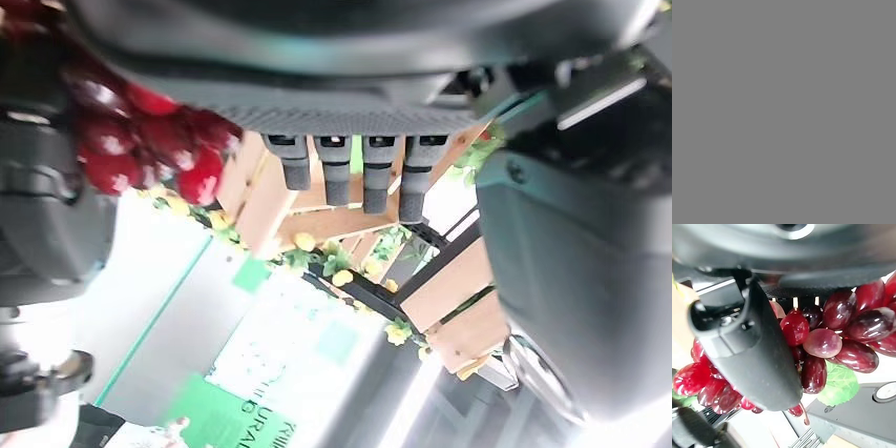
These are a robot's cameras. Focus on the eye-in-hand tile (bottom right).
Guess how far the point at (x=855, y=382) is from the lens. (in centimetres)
12.9 cm
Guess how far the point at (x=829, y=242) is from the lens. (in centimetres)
4.4 cm
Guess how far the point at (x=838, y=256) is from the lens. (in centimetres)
4.8 cm
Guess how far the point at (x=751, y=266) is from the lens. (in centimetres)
5.2 cm
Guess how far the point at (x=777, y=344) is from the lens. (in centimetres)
6.6 cm
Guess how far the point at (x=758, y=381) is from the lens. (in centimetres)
6.7 cm
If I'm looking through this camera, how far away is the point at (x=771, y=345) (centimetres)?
6.2 cm
